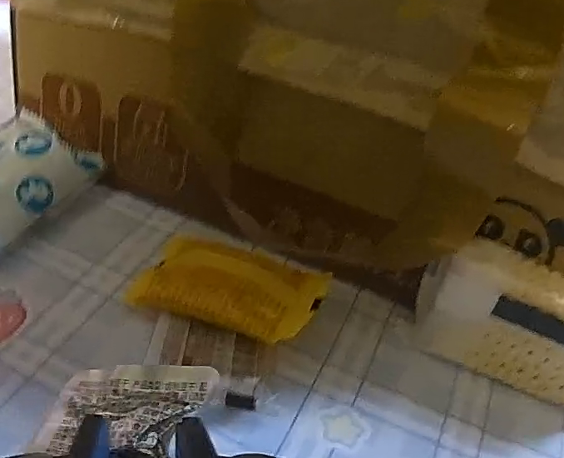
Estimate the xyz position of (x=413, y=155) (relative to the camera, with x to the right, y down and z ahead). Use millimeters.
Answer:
(49, -27, 225)

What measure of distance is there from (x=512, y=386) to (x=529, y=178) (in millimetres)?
82

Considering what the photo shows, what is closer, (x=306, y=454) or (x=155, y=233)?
(x=306, y=454)

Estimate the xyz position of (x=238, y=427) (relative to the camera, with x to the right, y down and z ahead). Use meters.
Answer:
(-0.013, 0.065, 0.198)

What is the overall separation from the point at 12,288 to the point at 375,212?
147mm

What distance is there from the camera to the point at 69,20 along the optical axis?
0.256 metres

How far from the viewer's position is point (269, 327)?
21.8cm

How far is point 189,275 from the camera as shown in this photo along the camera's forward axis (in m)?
0.233

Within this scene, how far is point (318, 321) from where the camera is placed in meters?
0.247

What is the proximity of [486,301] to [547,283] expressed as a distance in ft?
0.083

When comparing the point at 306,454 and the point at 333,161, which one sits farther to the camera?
the point at 333,161

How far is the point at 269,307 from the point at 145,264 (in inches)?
2.46

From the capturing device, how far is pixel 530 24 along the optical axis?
0.189 metres

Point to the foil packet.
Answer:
(136, 417)

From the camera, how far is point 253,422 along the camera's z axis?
20.1 centimetres

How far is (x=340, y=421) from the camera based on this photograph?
0.208 metres

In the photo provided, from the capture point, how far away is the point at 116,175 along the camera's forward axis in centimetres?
28.9

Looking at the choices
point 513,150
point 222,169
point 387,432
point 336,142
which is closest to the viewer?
point 513,150
